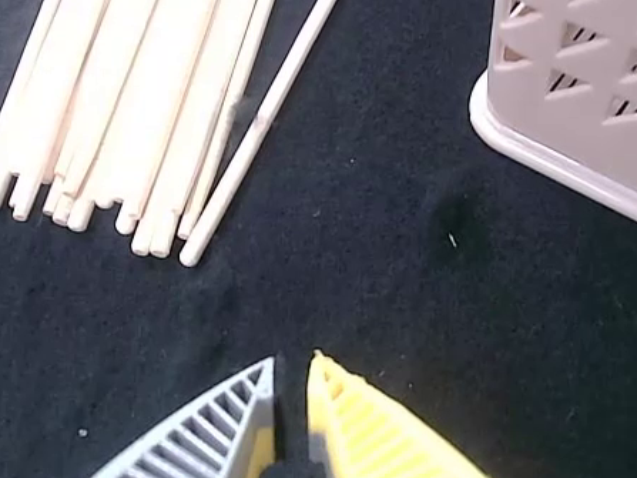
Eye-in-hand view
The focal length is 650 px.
real distance point (599, 471) to point (116, 123)	17 centimeters
nearer the camera, point (27, 401) or point (116, 123)	point (27, 401)
3D distance between point (76, 49) and point (27, 401)	12 centimeters
closer to viewer point (76, 49) vs point (599, 471)	point (599, 471)
